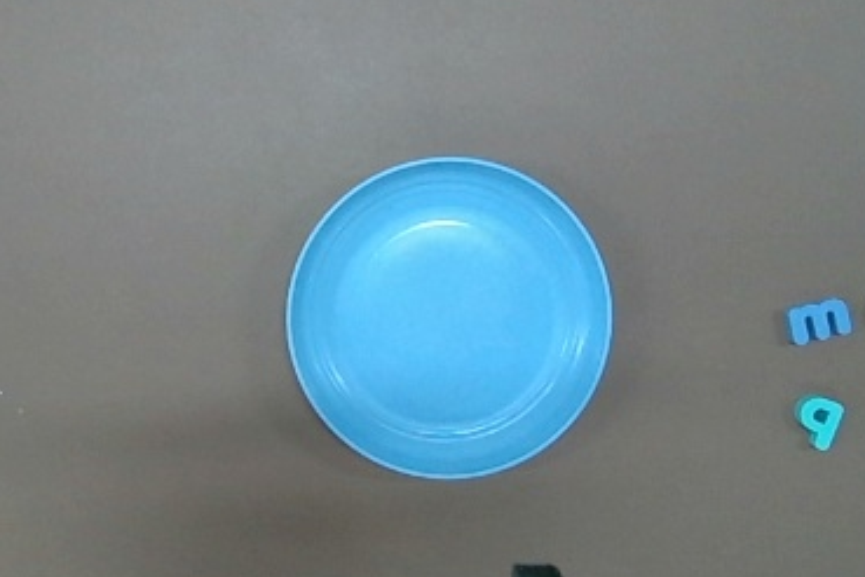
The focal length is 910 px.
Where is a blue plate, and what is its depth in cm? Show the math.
Location: (448, 313)
Edge pixels: (287, 317), (610, 317)
Span in the image = 610 − 287 = 323 px
Physical span ≈ 19.7 cm
Distance from the camera = focal length × physical span / span in the image = 910 × 19.7 / 323 = 55.5 cm
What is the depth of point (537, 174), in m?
0.571
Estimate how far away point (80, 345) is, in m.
0.585
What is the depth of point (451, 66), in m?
0.569
